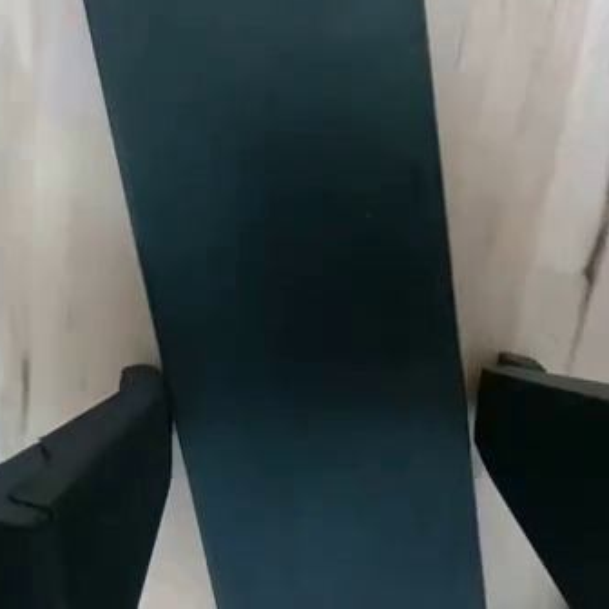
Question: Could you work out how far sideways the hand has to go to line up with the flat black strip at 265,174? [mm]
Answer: Left by 11 millimetres.

